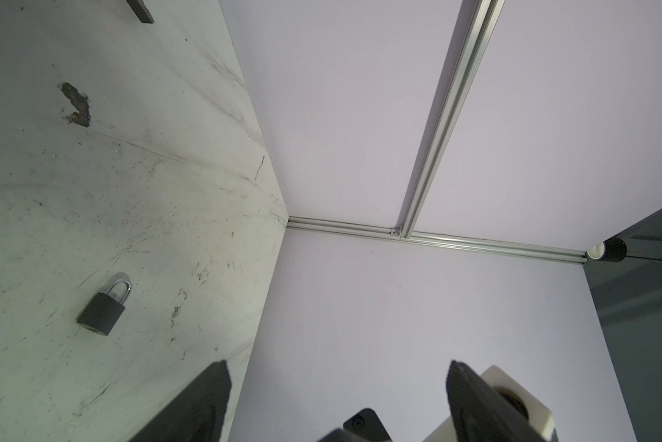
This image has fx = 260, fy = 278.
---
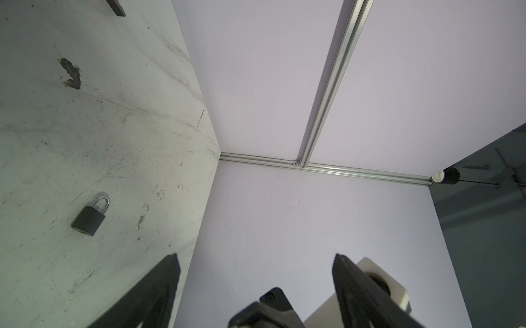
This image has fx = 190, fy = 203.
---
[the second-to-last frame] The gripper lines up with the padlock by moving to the left.
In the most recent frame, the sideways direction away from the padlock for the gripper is right.
